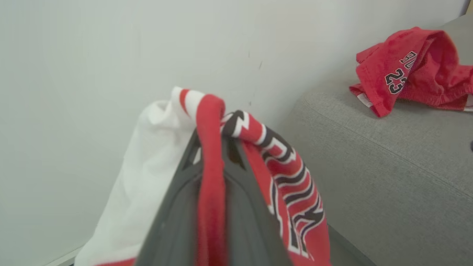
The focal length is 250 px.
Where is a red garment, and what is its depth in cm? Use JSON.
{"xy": [415, 58], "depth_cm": 39.5}
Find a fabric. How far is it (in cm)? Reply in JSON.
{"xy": [169, 120], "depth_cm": 12.4}
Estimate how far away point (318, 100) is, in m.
0.515
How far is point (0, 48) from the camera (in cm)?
33.7
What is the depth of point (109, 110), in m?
0.461
